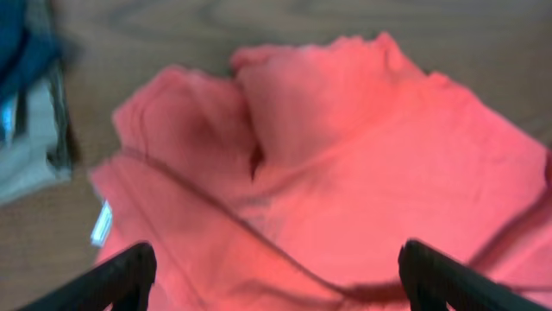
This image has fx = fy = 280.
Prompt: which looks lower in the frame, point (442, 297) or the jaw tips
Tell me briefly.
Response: In the frame, point (442, 297) appears lower than the jaw tips.

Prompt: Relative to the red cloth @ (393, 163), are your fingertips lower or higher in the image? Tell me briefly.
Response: The fingertips are lower in the image.

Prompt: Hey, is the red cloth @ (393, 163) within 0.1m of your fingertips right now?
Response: no

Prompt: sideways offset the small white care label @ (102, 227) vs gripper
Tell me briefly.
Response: Roughly 0.139m to the left.

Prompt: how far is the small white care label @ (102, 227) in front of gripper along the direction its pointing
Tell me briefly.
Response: 0.102m or so.

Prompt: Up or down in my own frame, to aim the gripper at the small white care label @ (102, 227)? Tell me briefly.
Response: Go down.

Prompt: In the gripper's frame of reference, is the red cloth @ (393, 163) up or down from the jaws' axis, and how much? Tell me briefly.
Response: Go 0.060m down.

